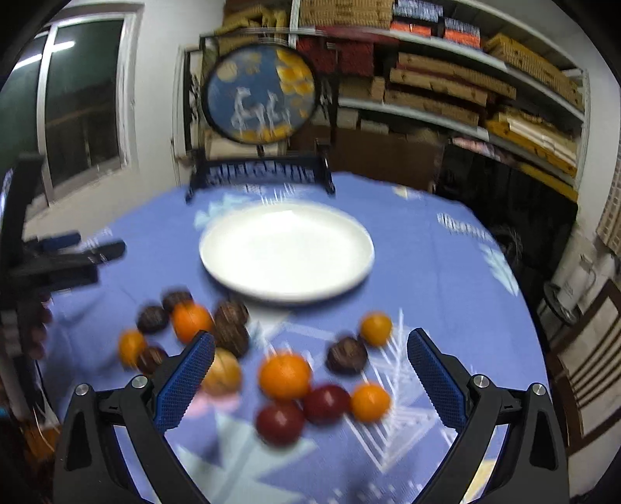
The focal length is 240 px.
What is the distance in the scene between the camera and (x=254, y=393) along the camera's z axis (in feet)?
0.623

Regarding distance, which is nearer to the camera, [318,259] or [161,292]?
[161,292]

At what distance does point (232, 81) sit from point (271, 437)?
2.227 feet

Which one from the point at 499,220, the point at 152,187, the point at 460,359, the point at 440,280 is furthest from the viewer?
the point at 152,187

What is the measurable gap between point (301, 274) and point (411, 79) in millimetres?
1217

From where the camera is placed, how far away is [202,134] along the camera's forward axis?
54.72 inches

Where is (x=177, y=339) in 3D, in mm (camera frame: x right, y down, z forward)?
(-148, 83, 225)

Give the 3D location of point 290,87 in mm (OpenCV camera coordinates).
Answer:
(-54, -446, 482)

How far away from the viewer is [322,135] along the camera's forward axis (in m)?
1.210

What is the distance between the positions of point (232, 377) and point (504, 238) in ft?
4.537

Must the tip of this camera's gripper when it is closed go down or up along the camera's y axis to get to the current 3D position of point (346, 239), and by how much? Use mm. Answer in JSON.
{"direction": "up", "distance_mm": 78}

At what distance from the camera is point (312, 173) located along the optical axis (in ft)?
2.109

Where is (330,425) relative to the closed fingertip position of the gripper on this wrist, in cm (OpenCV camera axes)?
(1.4, 10.1, 4.0)

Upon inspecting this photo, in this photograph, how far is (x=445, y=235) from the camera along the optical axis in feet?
1.498

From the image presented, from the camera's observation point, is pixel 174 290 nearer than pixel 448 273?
Yes

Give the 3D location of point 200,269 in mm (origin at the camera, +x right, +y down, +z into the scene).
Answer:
(-163, 8, 325)

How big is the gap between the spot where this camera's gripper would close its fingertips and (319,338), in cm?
12.7

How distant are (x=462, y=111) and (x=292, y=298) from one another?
130.6 cm

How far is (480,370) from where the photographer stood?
20.6 cm

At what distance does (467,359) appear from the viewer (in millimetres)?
222

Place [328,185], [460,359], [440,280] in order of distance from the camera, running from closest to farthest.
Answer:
1. [460,359]
2. [440,280]
3. [328,185]

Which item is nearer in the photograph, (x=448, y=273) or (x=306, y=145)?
(x=448, y=273)

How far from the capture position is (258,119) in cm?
52.0

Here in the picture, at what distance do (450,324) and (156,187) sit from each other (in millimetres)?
1633

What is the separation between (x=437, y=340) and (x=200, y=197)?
60.0 centimetres

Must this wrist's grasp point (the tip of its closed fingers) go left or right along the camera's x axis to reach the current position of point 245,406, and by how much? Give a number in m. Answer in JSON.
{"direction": "left", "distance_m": 0.060}

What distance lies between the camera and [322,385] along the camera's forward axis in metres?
0.173
